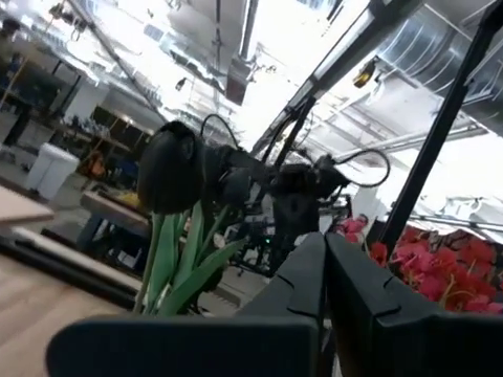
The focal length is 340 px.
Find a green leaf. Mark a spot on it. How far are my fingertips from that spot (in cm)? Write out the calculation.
Where the fingertips would meet: pixel (328, 250), depth ≈ 11.0 cm
Green leaf: pixel (193, 242), depth ≈ 30.9 cm
Ahead = object depth - fingertip depth = 30.9 - 11.0 = 19.9 cm
Right of the fingertips ≈ -10.4 cm
Down from the fingertips ≈ 2.8 cm
Distance = sqrt(ahead^2 + right^2 + down^2) = sqrt(19.9^2 + (-10.4)^2 + 2.8^2) = 22.6 cm
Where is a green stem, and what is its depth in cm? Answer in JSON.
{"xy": [151, 258], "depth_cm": 29.6}
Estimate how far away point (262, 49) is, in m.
4.224
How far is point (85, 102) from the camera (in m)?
4.860
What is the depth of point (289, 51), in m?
3.905
